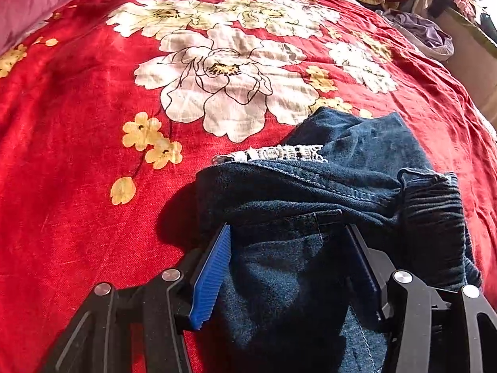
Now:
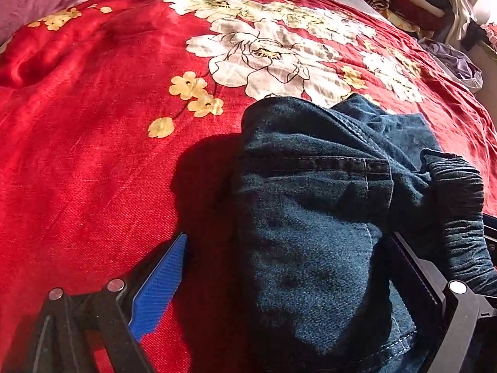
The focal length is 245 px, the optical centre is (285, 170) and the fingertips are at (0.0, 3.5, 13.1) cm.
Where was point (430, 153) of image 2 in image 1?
[406, 172]
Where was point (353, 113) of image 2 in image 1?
[321, 132]
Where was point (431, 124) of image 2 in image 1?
[408, 116]
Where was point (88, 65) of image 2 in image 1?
[39, 120]
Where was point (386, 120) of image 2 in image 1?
[357, 132]
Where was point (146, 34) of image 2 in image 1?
[91, 71]
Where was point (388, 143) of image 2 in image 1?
[354, 174]
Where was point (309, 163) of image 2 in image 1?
[261, 230]
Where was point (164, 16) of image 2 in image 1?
[108, 43]
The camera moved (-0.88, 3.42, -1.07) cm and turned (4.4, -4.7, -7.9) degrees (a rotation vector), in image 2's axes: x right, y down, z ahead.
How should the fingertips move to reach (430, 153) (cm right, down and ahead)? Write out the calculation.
In image 1: (406, 172)
Lens distortion: too large to triangulate
Estimated depth ~ 13.8 cm
Right of the camera ~ 9.4 cm
Down from the camera ~ -1.1 cm
From the fingertips = (right, down, depth) - fingertips = (9.4, -1.1, 13.8) - (0.0, 3.5, 13.1) = (9.4, -4.6, 0.7) cm
If I closed now, would that point be between the fingertips? no
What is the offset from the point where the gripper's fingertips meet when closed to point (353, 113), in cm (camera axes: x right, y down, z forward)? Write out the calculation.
In image 1: (321, 132)
Lens distortion: small
With the camera's turn undone = (321, 132) rotated by (-4.4, 4.7, 7.9) degrees = (345, 157)
Parallax in y = 157 - 113 = 44 px
Pixels from centre = 157 - 170 = -13 px
Depth = (focal length * move down - pixels from centre * move ahead) / parallax = (245 * 3.42 - (-13) * (-1.07)) / 44 = (837.9 - 13.91) / 44 = 823.99 / 44 = 18.7 cm
Right of the camera ~ 5.5 cm
Down from the camera ~ -4.5 cm
From the fingertips = (right, down, depth) - fingertips = (5.5, -4.5, 18.7) - (0.0, 3.5, 13.1) = (5.5, -8.0, 5.6) cm
If I closed now, would that point be between the fingertips? no
